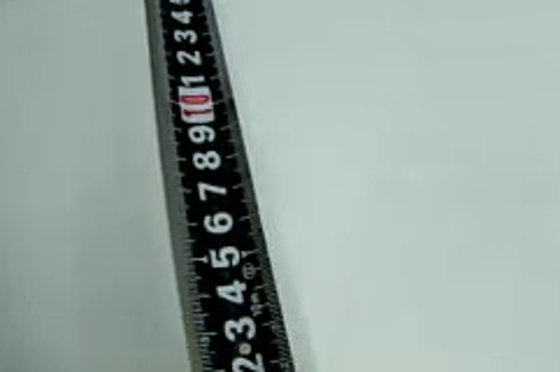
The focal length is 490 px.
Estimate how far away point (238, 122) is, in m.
0.149
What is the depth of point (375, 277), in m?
0.132
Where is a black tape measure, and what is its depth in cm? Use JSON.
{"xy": [238, 328], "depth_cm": 11.4}
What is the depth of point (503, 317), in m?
0.126
